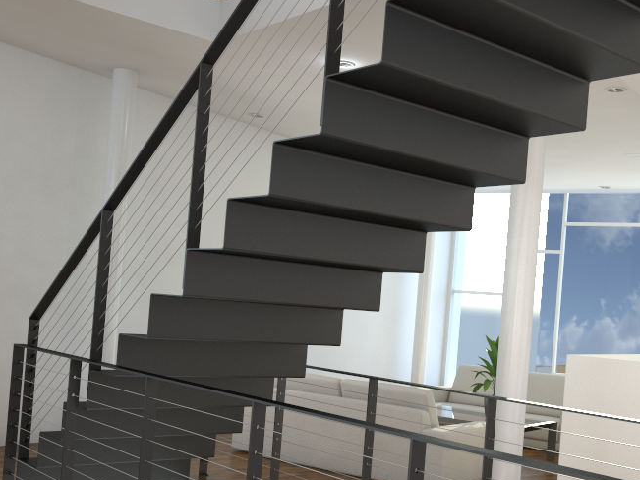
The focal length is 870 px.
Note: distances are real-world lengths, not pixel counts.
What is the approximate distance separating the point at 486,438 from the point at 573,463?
145 centimetres

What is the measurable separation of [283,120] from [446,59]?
4.41 meters

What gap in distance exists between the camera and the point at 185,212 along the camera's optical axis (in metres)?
6.60

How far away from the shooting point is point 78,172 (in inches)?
230

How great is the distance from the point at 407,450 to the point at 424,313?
4052mm

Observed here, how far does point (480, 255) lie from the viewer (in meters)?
9.74

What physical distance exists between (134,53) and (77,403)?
2.45 meters

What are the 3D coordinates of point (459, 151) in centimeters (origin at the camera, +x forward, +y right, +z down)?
(290, 46, -29)

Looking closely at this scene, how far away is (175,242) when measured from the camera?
6524mm

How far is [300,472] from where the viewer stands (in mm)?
5132

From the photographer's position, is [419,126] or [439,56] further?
[419,126]

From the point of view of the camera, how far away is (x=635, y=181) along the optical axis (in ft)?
26.6

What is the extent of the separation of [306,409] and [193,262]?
0.92 m

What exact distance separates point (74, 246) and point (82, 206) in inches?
10.6

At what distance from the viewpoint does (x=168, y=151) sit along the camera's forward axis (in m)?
6.47

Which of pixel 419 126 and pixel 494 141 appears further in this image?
pixel 494 141

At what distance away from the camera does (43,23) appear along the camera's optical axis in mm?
4935

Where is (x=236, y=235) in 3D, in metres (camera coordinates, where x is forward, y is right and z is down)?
(2.95, -0.28, -0.01)

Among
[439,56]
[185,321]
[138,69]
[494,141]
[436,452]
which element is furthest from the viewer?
[138,69]

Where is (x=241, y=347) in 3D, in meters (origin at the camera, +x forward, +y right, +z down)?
(3.81, -0.34, 0.47)

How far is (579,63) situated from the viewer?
274 cm

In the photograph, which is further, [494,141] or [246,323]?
[246,323]

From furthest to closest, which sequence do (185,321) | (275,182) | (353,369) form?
(353,369), (185,321), (275,182)
